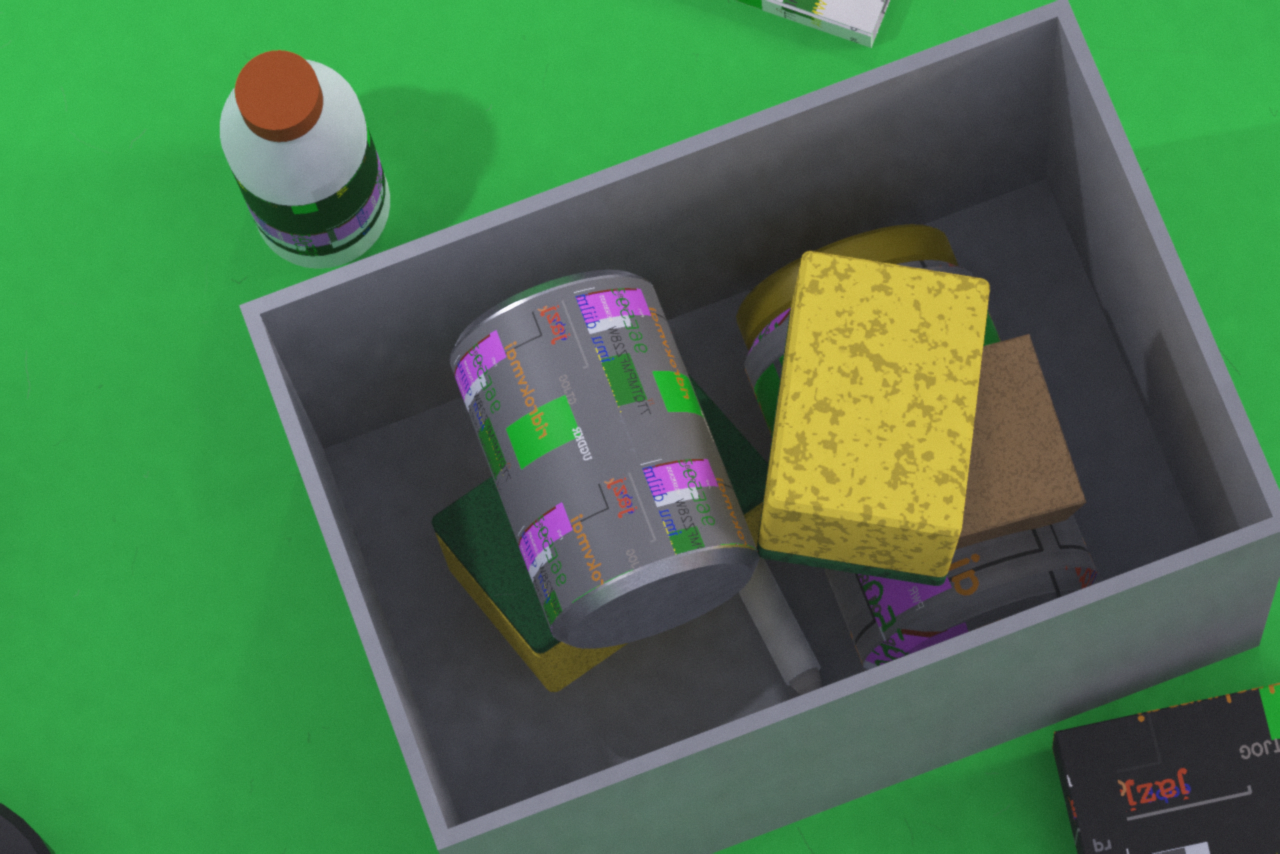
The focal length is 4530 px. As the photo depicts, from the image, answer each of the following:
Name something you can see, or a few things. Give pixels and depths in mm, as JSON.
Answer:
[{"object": "can", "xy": [603, 459], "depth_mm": 1491}, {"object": "sponge", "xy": [874, 419], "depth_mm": 1503}]

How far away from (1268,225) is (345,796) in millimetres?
404

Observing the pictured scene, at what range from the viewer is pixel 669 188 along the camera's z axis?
1561mm

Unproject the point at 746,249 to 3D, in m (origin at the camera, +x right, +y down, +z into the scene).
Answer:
(0.039, -0.065, 1.652)

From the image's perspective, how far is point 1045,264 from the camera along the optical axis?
5.551ft

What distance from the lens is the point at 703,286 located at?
1673mm

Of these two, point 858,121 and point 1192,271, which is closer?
point 858,121

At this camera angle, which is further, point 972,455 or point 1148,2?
point 1148,2

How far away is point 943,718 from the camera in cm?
156.8

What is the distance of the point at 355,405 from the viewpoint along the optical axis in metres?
1.656

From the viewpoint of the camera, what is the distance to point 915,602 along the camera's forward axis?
5.162 ft

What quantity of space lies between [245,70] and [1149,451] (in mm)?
360

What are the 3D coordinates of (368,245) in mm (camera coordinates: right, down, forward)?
(-102, -69, 1710)

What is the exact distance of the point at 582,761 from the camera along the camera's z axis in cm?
165.0

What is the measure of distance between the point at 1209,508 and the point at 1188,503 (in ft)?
0.141

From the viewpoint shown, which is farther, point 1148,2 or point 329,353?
point 1148,2

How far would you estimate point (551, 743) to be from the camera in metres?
1.653

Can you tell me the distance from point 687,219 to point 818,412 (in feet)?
0.409
